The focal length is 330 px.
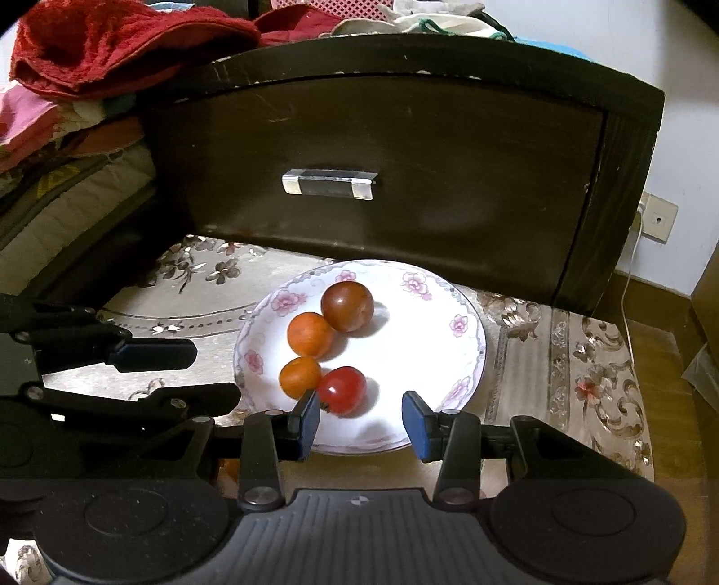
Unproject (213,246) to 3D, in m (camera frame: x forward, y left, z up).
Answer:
(0.386, 0.189, 0.089)

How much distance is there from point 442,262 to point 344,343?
12.4cm

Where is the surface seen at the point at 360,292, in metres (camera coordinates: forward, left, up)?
(0.252, 0.002, 0.019)

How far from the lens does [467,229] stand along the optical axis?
276 mm

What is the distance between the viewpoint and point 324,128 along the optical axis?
25.7cm

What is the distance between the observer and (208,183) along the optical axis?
0.347 m

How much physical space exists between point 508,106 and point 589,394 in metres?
0.226

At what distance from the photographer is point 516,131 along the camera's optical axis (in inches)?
7.92

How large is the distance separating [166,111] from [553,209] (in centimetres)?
42.2

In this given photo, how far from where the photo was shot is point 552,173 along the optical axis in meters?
0.210

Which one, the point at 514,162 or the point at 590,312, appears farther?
the point at 590,312

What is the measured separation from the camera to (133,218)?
1.191ft

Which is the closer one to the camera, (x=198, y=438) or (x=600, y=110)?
(x=198, y=438)

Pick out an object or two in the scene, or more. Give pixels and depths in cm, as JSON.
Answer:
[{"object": "plate", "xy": [432, 324], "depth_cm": 26.3}]

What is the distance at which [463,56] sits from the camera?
0.174 m

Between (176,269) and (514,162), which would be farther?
(176,269)

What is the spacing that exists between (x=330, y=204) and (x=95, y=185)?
0.303 m

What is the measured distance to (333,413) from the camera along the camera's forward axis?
206 mm
